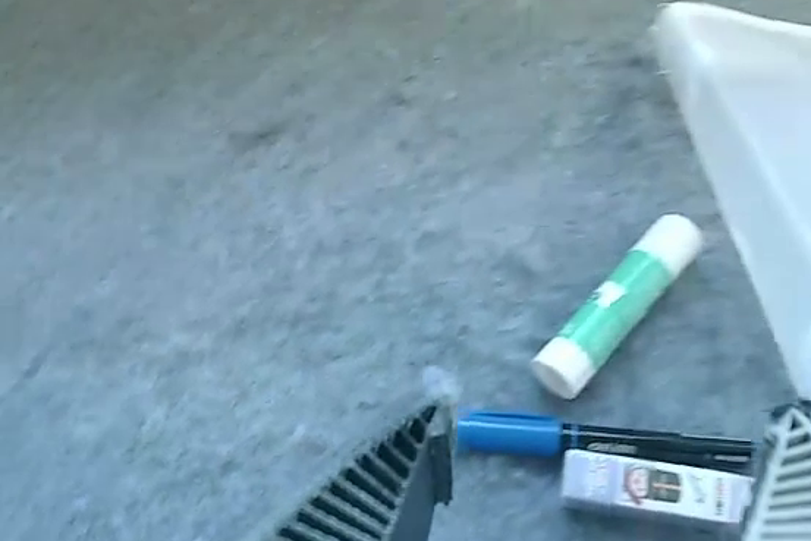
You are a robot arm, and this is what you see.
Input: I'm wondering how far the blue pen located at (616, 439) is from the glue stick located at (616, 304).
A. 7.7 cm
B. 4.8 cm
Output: B
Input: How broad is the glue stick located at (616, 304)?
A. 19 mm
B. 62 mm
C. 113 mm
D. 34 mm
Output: A
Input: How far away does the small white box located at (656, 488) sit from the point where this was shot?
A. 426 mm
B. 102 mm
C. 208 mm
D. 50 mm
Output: C
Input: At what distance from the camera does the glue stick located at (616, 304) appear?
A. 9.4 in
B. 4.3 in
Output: A
